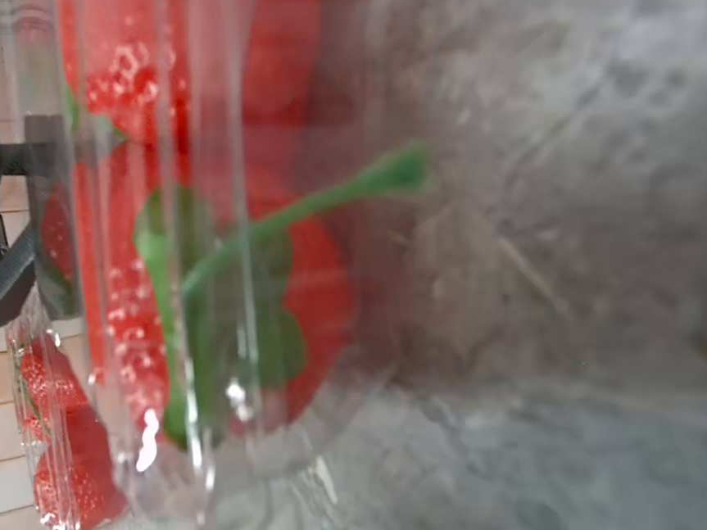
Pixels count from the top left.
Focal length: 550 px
From where the picture was taken, the surface at (370, 329) is about 8.4 cm away.
In this image, the depth of the surface at (395, 276) is roughly 7.8 cm.
The z-distance from the camera to the surface at (464, 429) is 7.2 cm.
Judging by eye, the surface at (470, 437) is 7.1 cm from the camera.
Between the surface at (282, 481) and the surface at (553, 264), the one lying at greater depth is the surface at (282, 481).
The direct distance between the surface at (501, 466) and the surface at (282, 481) works out to 5.6 cm.
